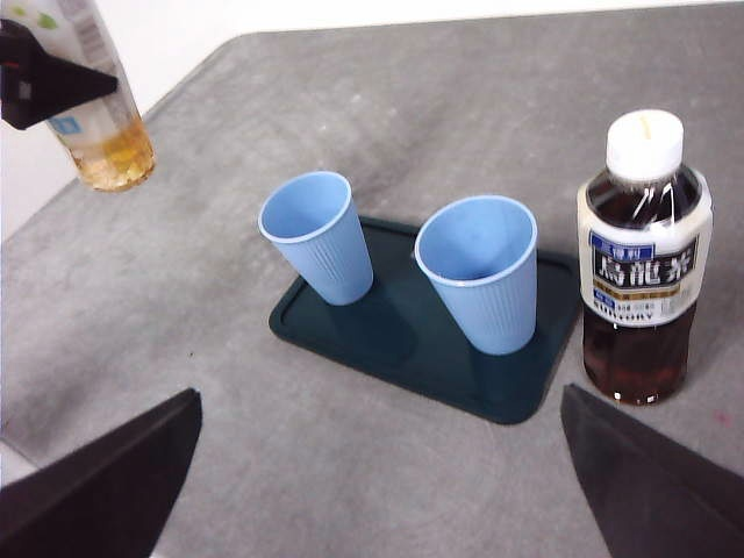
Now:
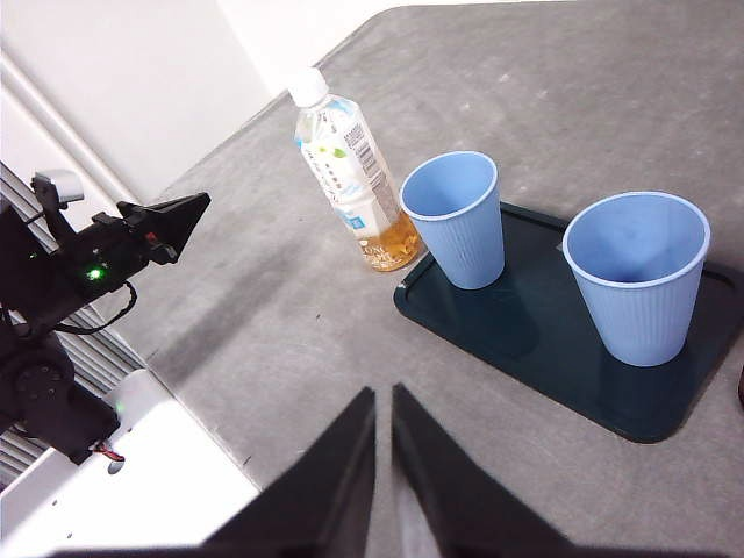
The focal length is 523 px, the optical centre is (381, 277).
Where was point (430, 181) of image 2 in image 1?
[289, 204]
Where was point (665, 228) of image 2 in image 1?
[503, 226]
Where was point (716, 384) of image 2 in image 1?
[566, 360]
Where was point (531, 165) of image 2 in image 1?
[389, 179]
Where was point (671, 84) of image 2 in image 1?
[502, 95]
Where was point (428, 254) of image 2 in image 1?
[298, 275]
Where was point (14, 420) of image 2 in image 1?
out of view
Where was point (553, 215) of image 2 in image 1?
[413, 224]
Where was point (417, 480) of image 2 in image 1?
on the gripper
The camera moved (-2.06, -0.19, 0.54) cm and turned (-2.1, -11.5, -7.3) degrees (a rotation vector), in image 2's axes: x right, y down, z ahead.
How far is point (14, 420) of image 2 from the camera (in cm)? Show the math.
In image 1: out of view, so can't triangulate
Estimated depth ~ 45.8 cm
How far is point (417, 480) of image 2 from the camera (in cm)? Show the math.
In image 1: it moves with the camera, so can't triangulate
Estimated depth ~ 8.3 cm
